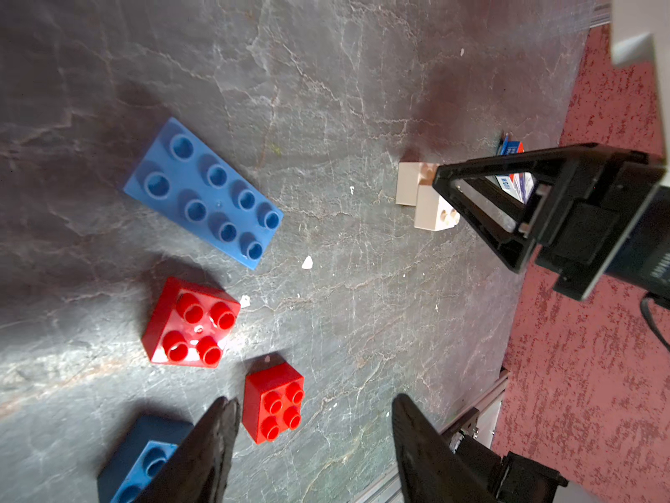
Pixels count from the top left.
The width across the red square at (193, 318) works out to 32 millimetres.
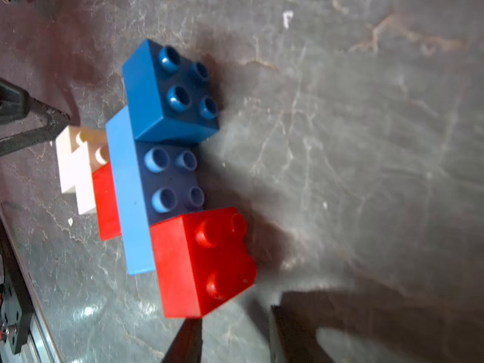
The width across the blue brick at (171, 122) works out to 35 millimetres.
